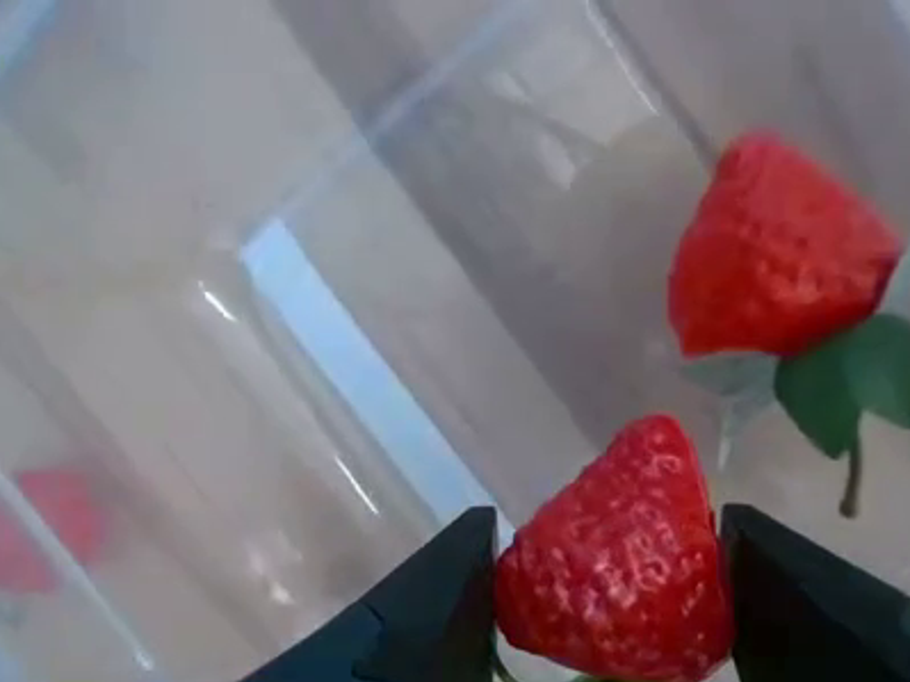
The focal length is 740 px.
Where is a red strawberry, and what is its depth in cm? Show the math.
Pixel: (612, 589)
Endpoints: (589, 466), (626, 680)
Size in pixels = sqrt((626 - 589)^2 + (680 - 466)^2) = 217 px
Real size: about 2.8 cm
Depth = focal length * real size / size in pixels = 740 * 2.8 / 217 = 9.5 cm
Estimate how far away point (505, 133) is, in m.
0.126
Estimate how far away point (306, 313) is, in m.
0.142
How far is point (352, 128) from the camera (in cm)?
13.0
